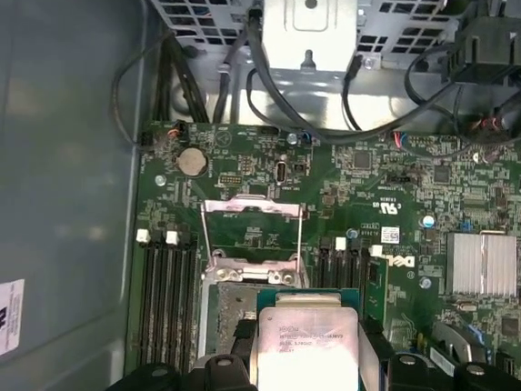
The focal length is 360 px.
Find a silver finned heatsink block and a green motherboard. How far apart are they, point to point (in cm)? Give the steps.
Silver finned heatsink block: at (482, 261), depth ≈ 24.7 cm
Green motherboard: at (385, 206), depth ≈ 26.0 cm
Gap across the image ≈ 7.4 cm
Depth gap = 26.0 - 24.7 = 1.3 cm
Straight-line distance = √(gap across the image² + depth gap²) = √(7.4² + 1.3²) = 7.5 cm
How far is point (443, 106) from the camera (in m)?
0.26
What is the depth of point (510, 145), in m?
0.26
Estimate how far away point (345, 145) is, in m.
0.26
